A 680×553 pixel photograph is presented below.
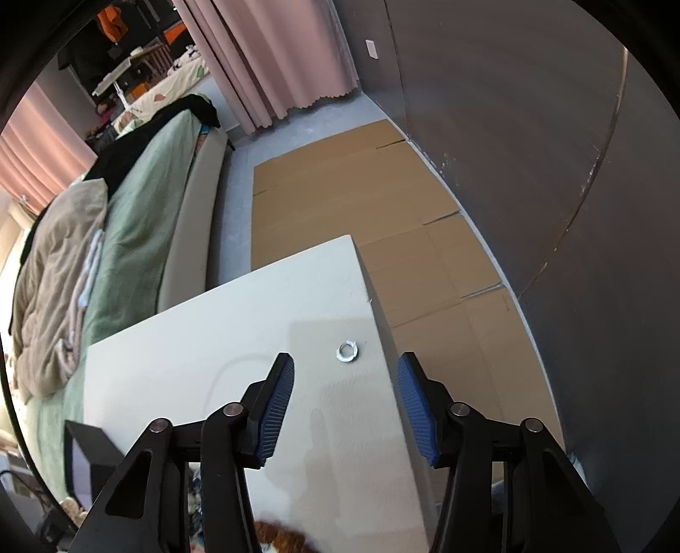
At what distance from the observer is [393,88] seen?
77.6 cm

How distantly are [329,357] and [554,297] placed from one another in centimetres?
47.6

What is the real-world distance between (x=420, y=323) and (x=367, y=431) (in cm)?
49.1

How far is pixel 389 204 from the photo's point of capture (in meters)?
0.78

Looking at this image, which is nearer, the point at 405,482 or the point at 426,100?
the point at 405,482

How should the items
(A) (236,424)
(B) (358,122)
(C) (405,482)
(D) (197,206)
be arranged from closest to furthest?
(A) (236,424)
(C) (405,482)
(D) (197,206)
(B) (358,122)

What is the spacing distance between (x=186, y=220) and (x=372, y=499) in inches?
32.65

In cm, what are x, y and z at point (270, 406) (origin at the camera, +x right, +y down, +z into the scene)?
(-2.5, 3.9, 8.2)

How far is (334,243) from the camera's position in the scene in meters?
0.20

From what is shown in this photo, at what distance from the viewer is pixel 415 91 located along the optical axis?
629mm

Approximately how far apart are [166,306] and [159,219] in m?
0.25

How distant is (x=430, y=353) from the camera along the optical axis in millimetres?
558

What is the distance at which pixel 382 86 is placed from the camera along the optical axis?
34.86 inches

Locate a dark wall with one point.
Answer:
(551, 149)

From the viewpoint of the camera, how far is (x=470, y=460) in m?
0.05

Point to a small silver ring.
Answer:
(347, 351)

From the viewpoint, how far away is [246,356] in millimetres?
179

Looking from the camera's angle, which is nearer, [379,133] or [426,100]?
[426,100]

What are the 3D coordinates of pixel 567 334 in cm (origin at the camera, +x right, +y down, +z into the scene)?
(42.8, 8.0, 36.0)
